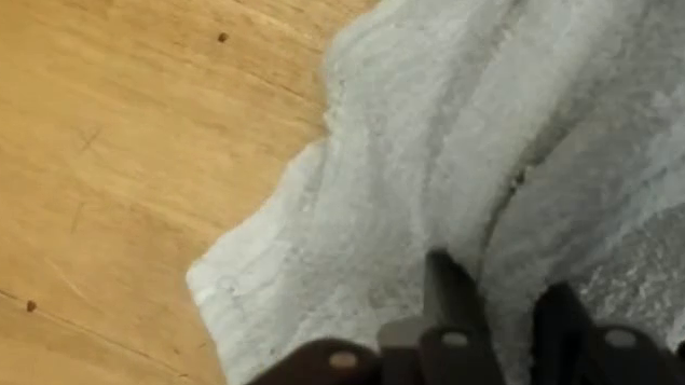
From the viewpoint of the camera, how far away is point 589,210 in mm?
146

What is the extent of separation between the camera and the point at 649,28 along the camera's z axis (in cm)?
14.6

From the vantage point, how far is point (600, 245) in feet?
0.489

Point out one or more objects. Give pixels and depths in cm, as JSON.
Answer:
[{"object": "towel", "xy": [658, 12], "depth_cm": 14.5}]

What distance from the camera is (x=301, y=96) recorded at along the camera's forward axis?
1.190 feet

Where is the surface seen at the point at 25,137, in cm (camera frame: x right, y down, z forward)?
(-15.3, -2.6, 38.3)

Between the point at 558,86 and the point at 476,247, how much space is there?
35mm

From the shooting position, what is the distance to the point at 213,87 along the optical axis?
36.7 centimetres

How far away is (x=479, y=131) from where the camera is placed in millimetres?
157

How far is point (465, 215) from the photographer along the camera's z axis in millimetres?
158

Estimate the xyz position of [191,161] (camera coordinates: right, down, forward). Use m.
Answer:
(-0.072, -0.015, 0.376)

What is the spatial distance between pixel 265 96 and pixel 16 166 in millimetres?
129

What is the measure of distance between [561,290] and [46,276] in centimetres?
31.5

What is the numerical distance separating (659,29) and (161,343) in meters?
0.314

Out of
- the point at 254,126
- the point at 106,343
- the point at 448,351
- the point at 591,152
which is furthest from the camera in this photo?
the point at 106,343

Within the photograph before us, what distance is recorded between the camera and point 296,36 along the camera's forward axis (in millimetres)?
357

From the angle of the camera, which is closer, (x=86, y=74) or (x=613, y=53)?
(x=613, y=53)

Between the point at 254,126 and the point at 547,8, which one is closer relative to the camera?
the point at 547,8
